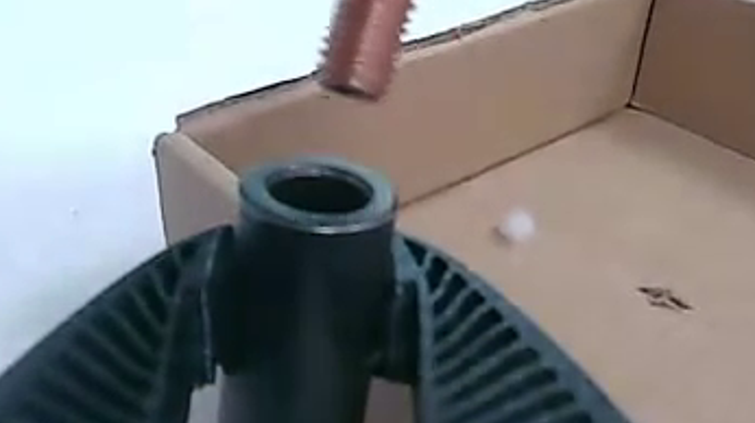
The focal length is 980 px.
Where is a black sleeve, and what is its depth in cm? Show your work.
Location: (297, 391)
Opposite edges: (212, 315), (388, 326)
Span in the image = √((388 − 212)² + (326 − 315)²) = 176 px
Physical span ≈ 2.1 cm
Depth = focal length × physical span ÷ span in the image = 980 × 2.1 ÷ 176 = 11.7 cm
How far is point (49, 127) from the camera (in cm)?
27.2
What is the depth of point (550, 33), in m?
0.227
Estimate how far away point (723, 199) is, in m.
0.224
